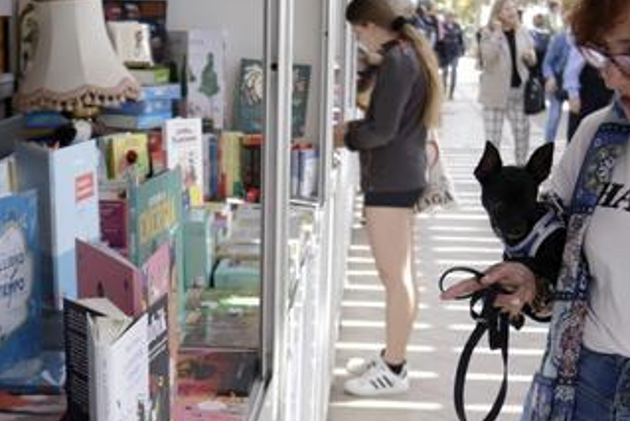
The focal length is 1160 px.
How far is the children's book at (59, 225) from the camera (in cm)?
215.8
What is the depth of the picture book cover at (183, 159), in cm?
293.0
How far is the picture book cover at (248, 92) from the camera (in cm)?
385.2
